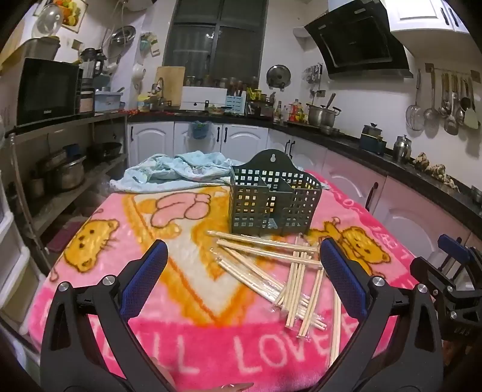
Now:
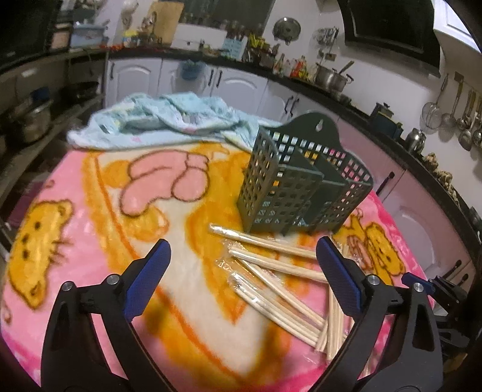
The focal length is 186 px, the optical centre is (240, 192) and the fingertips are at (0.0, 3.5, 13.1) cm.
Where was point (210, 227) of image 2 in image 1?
[206, 231]
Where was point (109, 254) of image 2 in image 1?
[143, 245]
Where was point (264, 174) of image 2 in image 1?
[233, 194]
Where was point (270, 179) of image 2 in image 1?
[235, 196]
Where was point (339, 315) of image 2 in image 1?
[296, 283]
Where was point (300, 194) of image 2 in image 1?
[258, 203]
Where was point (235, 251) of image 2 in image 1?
[220, 242]
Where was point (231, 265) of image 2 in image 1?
[218, 250]
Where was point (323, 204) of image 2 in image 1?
[282, 209]
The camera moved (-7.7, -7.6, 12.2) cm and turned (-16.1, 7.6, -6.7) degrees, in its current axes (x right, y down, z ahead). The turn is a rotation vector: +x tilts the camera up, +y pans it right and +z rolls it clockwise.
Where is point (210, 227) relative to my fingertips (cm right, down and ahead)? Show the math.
Same point in image 1: (206, 231)
Lens distortion: small
With the camera's turn undone = (206, 231) rotated by (16.1, -7.6, 6.7) degrees = (179, 173)
Disparity in y = 173 - 227 = -54 px
Pixels from centre = 173 - 192 = -19 px
Depth = (focal length × move down - pixels from centre × move ahead) / disparity = (186 × (-7.6) - (-19) × 12.2) / (-54) = (-1413.6 - (-231.8)) / (-54) = -1181.8 / (-54) = 21.9 cm
Right of the camera ≈ -3.7 cm
Down from the camera ≈ 4.2 cm
From the fingertips = (right, down, depth) - fingertips = (-3.7, 4.2, 21.9) - (0.0, 3.5, 13.1) = (-3.7, 0.7, 8.8) cm
If I closed now, would that point be between the fingertips? no
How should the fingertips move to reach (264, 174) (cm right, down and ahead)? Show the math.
Same point in image 1: (233, 194)
Lens distortion: small
With the camera's turn undone = (233, 194) rotated by (16.1, -7.6, 6.7) degrees = (210, 138)
Disparity in x = 210 - 264 = -54 px
Pixels from centre = 210 - 240 = -30 px
Depth = (focal length × move right - pixels from centre × move ahead) / disparity = (186 × (-7.7) - (-30) × 12.2) / (-54) = (-1432.2 - (-366)) / (-54) = -1066.2 / (-54) = 19.7 cm
Right of the camera = (x - centre x) × depth / focal length = (264 - 240) × 19.7 / 186 = 2.5 cm
Down from the camera = (y - centre y) × depth / focal length = (174 - 192) × 19.7 / 186 = -1.9 cm
From the fingertips = (right, down, depth) - fingertips = (2.5, -1.9, 19.7) - (0.0, 3.5, 13.1) = (2.5, -5.4, 6.6) cm
If I closed now, would that point be between the fingertips? no
